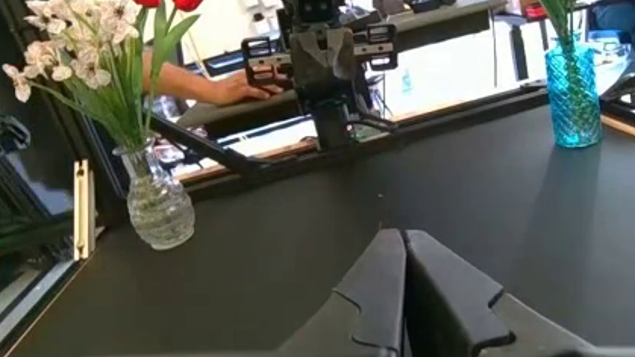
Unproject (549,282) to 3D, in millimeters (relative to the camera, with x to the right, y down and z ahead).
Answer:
(175, 78, 356)

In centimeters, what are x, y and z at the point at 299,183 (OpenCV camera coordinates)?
(-2.5, 0.7, 72.1)

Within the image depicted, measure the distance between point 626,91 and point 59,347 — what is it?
2.372 feet

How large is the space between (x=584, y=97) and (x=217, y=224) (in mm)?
483

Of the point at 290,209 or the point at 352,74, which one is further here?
the point at 290,209

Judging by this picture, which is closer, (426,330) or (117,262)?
(426,330)

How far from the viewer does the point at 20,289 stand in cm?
292.5

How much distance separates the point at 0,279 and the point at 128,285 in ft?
9.813

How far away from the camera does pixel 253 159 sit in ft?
2.515

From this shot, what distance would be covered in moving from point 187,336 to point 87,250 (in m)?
0.331

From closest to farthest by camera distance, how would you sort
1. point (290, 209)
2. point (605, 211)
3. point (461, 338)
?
point (461, 338) → point (605, 211) → point (290, 209)

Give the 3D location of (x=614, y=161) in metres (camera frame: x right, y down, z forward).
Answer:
(0.321, -0.019, 0.501)

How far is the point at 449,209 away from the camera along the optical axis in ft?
1.670

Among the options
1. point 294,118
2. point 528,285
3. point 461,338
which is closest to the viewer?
point 461,338

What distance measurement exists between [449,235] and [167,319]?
10.88 inches

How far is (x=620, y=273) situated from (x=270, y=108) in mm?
839

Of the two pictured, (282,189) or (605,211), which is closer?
(605,211)

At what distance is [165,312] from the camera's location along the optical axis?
0.487 metres

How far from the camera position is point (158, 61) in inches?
22.67

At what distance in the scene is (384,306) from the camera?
70 mm

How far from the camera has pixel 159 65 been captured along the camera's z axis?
579 millimetres

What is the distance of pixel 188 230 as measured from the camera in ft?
2.098

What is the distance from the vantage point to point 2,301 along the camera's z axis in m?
2.834
